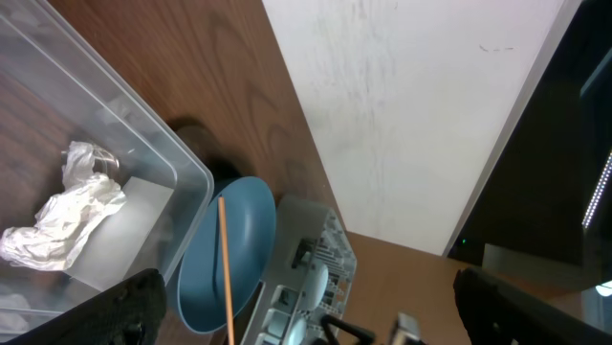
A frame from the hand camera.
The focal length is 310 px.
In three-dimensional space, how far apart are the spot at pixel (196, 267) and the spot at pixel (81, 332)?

Roughly 0.373 meters.

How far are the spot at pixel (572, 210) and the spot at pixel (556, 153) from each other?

It comes to 0.234 meters.

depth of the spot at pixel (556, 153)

It's roughly 0.531 meters from the lens.

